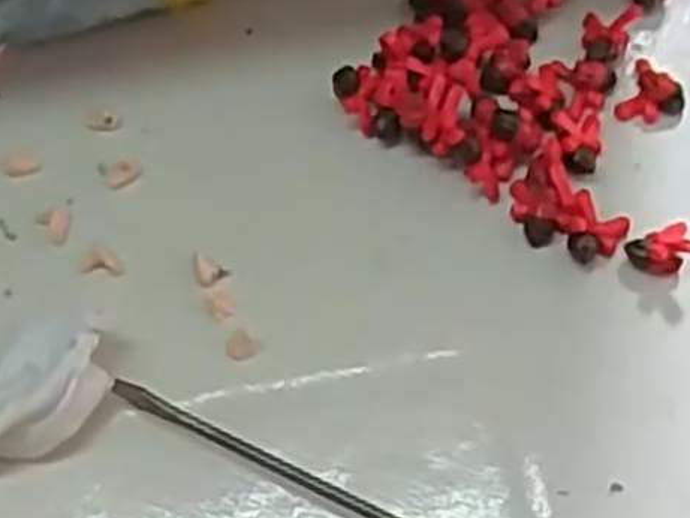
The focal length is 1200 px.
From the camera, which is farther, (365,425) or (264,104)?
(264,104)

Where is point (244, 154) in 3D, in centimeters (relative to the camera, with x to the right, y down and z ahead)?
(-2.3, -2.3, 27.1)

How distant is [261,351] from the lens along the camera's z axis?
0.250m

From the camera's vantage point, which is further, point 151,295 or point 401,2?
point 401,2

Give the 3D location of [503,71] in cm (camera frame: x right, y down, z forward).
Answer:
(3.6, -4.2, 27.0)

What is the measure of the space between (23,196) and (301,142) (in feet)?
0.207

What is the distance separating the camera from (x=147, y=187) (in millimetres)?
268

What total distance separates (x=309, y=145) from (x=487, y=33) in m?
0.048

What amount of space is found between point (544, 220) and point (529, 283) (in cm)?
1.4

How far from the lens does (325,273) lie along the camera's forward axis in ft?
0.845

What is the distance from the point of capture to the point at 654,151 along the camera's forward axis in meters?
0.267

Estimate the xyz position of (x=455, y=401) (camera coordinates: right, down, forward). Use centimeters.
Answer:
(2.3, 2.9, 24.5)

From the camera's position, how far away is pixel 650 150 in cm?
26.7

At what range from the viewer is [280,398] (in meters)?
0.244

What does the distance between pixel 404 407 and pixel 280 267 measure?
41mm

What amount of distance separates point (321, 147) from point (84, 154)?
53mm

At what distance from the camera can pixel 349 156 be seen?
0.268 meters

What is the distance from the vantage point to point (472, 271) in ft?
0.844

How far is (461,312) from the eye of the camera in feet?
0.833

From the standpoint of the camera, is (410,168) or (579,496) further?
(410,168)
